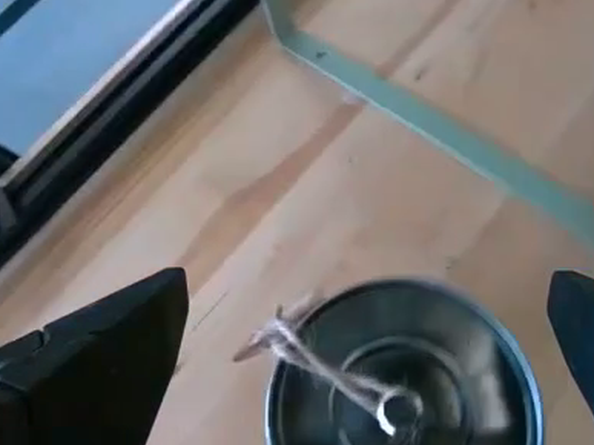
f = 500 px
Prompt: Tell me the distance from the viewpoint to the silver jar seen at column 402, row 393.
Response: 0.138 metres

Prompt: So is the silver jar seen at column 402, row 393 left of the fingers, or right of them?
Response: right

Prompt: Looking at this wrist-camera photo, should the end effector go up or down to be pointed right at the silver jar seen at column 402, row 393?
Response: down

